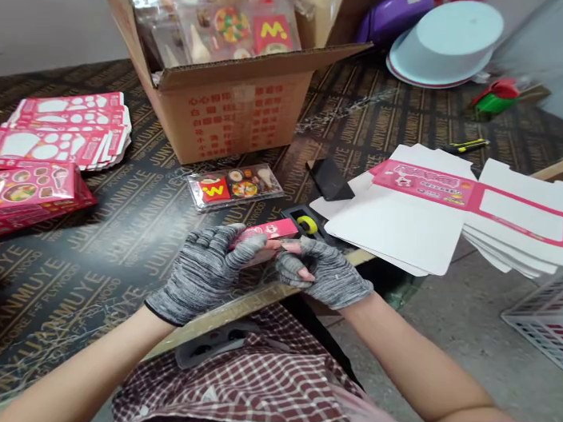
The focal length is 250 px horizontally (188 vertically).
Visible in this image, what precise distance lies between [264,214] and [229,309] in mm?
246

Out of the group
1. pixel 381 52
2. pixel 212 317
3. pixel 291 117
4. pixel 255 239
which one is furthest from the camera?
pixel 381 52

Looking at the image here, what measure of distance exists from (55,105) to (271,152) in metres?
0.565

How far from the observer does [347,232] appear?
52.0 cm

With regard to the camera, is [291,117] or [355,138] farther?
[355,138]

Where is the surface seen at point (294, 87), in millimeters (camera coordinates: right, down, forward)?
(21, -307, 489)

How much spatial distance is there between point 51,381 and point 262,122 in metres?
0.589

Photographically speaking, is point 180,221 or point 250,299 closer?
point 250,299

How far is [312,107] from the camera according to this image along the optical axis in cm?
74.7

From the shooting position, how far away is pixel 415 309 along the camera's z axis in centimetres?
112.5

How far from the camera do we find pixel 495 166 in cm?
65.5

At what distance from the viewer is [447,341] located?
109.5 centimetres

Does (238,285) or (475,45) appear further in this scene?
(475,45)

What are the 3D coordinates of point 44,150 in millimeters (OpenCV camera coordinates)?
(-508, -173, 487)

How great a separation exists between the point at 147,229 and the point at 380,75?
3.110ft

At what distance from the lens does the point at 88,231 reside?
0.450 metres

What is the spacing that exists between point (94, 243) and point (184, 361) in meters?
0.327

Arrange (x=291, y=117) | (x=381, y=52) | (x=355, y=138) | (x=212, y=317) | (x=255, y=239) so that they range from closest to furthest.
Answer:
1. (x=255, y=239)
2. (x=212, y=317)
3. (x=291, y=117)
4. (x=355, y=138)
5. (x=381, y=52)

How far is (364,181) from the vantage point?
608 millimetres

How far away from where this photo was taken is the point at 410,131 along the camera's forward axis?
2.421 ft

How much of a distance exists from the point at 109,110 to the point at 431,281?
1408mm

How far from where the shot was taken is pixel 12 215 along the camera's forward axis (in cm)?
38.5

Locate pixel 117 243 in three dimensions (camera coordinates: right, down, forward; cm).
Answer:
(-31.4, 8.1, 44.9)
